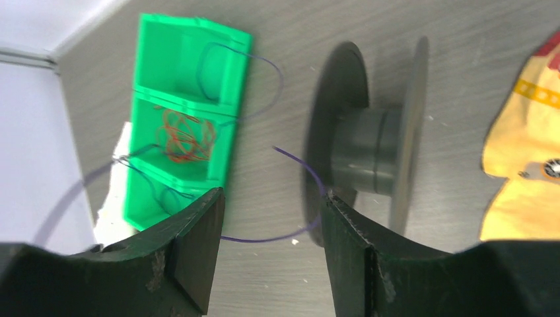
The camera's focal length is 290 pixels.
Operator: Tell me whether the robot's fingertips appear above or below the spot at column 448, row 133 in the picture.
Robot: below
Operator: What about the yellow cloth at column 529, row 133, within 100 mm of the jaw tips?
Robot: no
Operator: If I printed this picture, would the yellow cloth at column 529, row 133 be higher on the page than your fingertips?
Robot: yes
